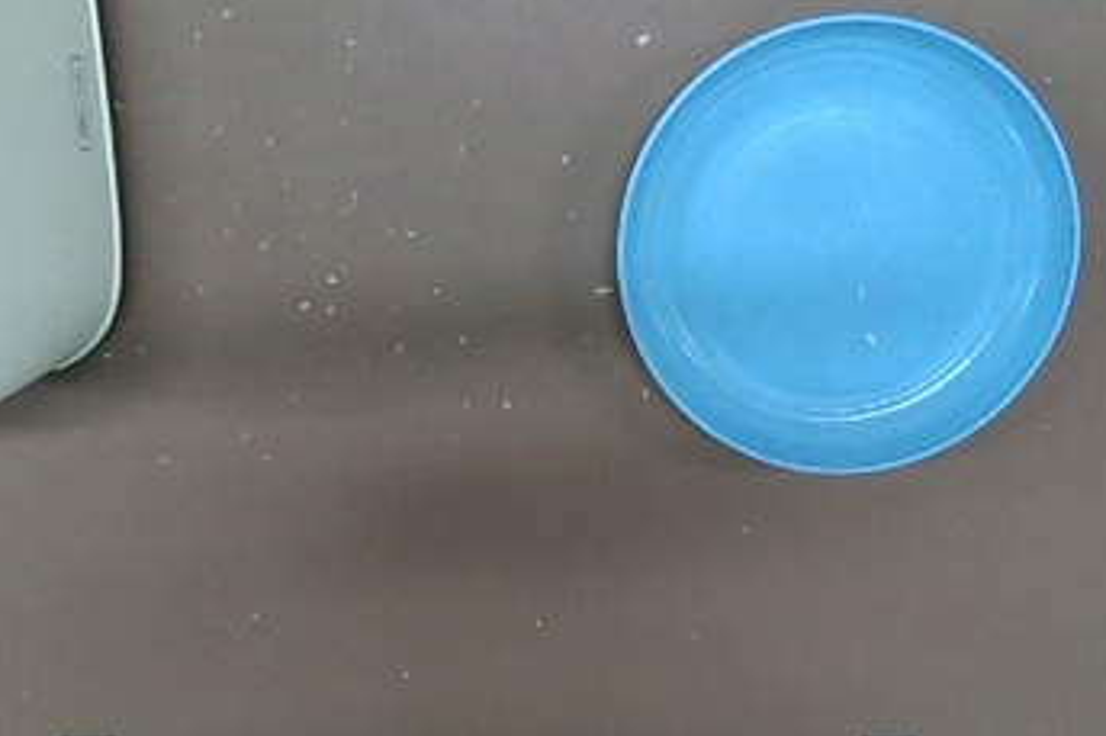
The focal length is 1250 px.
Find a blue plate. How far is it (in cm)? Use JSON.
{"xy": [853, 200], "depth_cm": 54.4}
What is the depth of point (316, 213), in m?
0.547
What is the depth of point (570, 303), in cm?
55.6
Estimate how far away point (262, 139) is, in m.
0.540
